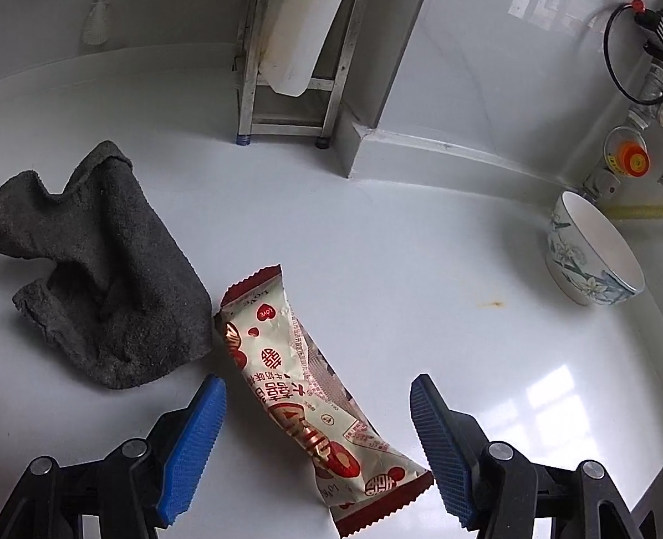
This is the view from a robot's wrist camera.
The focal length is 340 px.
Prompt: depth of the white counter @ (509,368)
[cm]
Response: 18.9 centimetres

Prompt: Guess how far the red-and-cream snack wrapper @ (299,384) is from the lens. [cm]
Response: 12.8 centimetres

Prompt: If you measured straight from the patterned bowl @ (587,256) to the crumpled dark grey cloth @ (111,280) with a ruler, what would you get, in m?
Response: 0.314 metres

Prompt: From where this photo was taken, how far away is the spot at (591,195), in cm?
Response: 29.5 centimetres

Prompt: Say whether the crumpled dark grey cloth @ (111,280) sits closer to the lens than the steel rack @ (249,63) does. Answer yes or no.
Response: yes

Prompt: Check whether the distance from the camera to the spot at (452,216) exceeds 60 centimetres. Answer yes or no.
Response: no

